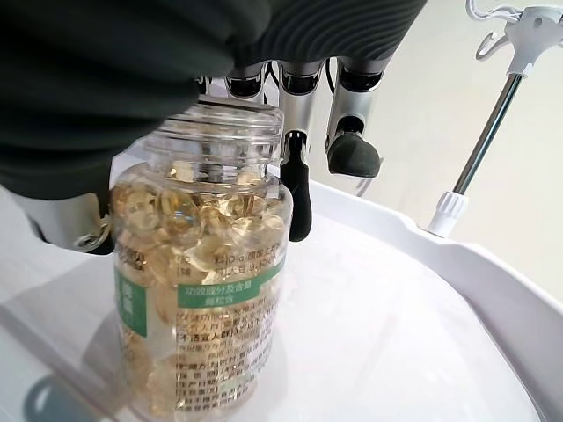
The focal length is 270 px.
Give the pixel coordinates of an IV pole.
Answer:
(488, 122)

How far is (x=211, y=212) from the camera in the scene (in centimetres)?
7.1

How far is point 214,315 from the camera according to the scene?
7.9 centimetres

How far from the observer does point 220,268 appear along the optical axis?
0.074 meters

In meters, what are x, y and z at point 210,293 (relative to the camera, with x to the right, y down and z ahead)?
(-0.018, 0.022, 0.075)

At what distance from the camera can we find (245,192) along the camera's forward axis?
7.6 cm

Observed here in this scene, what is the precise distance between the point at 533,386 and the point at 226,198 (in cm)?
20.6

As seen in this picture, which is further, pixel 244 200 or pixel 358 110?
pixel 358 110

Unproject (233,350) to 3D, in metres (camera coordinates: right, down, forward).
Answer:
(-0.014, 0.045, 0.088)

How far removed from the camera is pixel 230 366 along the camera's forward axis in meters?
0.090

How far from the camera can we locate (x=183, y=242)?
0.228ft

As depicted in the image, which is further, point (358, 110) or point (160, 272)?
point (358, 110)

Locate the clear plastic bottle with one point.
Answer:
(204,290)

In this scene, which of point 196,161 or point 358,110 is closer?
point 196,161

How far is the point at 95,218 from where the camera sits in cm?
7.4

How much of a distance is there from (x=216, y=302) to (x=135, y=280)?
23 millimetres

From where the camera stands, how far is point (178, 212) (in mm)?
69
